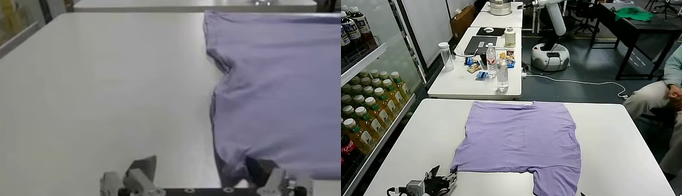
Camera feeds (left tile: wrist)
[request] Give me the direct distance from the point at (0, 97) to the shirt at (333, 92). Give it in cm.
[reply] ~39.4cm
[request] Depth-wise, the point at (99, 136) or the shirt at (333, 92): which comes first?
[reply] the point at (99, 136)
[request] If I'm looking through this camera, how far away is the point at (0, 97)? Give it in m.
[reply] ~0.324m
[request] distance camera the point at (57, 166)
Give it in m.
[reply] ~0.231m
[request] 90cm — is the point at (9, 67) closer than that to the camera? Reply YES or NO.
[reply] YES
